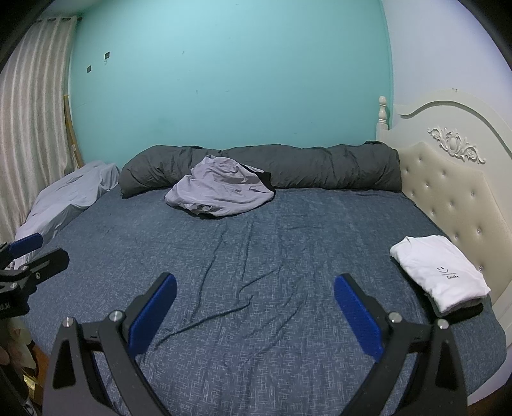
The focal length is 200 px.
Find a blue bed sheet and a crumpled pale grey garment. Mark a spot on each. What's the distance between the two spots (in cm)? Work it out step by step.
Blue bed sheet: at (256, 256), depth ~ 59.9 cm
Crumpled pale grey garment: at (221, 189), depth ~ 85.3 cm
Offset in the image plane ~ 29.0 cm
Depth offset = 85.3 - 59.9 = 25.4 cm
Straight-line distance = sqrt(offset in the image plane**2 + depth offset**2) = sqrt(29.0**2 + 25.4**2) = 38.6 cm
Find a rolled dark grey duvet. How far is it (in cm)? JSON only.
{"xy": [262, 166], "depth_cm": 101.7}
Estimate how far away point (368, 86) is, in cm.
92.8
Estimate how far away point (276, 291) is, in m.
0.485
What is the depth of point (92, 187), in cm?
100.3
